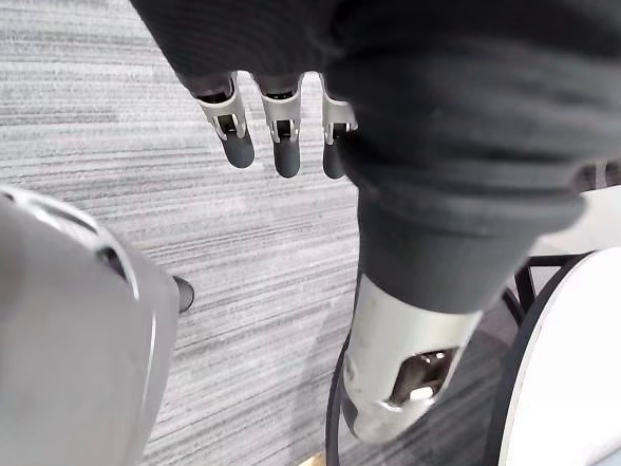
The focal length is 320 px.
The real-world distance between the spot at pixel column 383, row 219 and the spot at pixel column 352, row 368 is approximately 1.6 inches.
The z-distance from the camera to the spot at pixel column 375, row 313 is 2.6 inches.
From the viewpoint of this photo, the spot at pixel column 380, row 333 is 2.6 inches away.
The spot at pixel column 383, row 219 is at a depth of 2.3 inches.
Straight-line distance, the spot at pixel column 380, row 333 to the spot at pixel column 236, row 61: 2.8 inches.
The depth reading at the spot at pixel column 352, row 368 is 3.1 inches.
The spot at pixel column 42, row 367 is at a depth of 3.9 inches.
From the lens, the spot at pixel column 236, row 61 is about 3.2 inches away.
